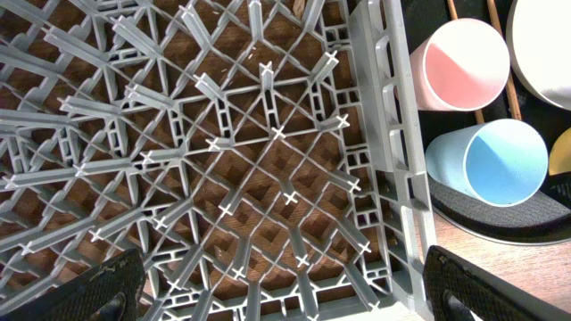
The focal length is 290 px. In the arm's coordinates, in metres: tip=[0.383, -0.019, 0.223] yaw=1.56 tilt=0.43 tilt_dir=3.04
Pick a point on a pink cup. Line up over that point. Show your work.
Pink cup: at (460, 59)
Going straight down, the gripper lands at: (275, 185)
Error right in the image ~ 0.164 m
Error up in the image ~ 0.123 m
Image right, in the arm's axes = (cos(yaw), sin(yaw)) = (cos(1.56), sin(1.56)) = (0.011, 1.000)
Image up, in the arm's axes = (-sin(yaw), cos(yaw)) = (-1.000, 0.011)
Move = error right * image right + error up * image up = 0.164 * (0.011, 1.000) + 0.123 * (-1.000, 0.011) = (-0.121, 0.165) m
Target = tip + move = (0.383, -0.019) + (-0.121, 0.165) = (0.262, 0.146) m
Distance to move = sqrt((-0.121)**2 + 0.165**2) = 0.205 m
Lined up before the move (within 0.02 m)? 0.205 >= 0.02, so no
